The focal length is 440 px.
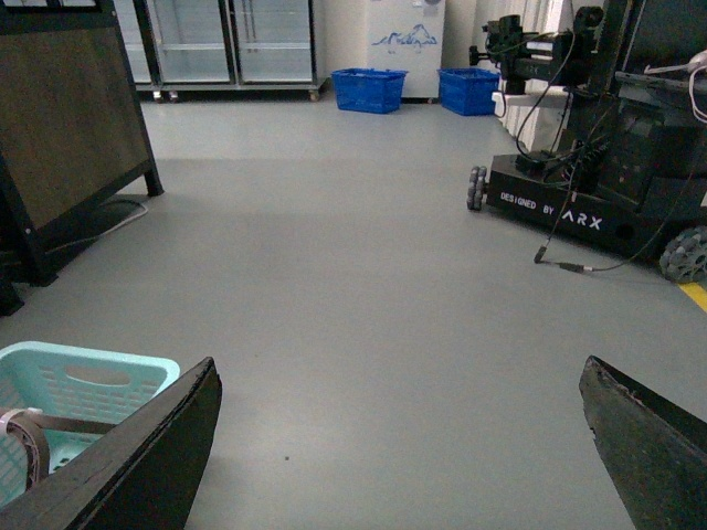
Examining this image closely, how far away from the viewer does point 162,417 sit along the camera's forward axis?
7.8 centimetres

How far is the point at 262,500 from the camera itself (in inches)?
25.60

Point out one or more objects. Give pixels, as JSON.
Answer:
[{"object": "basket", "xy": [83, 370]}]

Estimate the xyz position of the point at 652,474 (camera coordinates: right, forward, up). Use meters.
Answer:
(0.053, 0.078, -0.036)

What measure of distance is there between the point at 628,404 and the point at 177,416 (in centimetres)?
8.5

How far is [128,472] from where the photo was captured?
0.229 ft

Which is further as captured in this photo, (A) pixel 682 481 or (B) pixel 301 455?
(B) pixel 301 455

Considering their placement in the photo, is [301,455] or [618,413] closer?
[618,413]

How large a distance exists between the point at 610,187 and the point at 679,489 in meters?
1.388

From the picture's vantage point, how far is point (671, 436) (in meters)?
0.074

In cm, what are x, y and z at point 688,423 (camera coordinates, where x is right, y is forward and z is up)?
(6.0, 7.8, -2.7)

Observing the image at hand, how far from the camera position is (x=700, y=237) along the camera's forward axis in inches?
43.77

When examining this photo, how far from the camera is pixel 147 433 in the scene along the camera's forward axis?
0.245ft

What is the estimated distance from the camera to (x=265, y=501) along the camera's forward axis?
2.128 ft

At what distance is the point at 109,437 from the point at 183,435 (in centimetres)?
1.9

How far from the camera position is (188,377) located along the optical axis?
0.282 ft

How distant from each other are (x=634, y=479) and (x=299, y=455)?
0.702 m
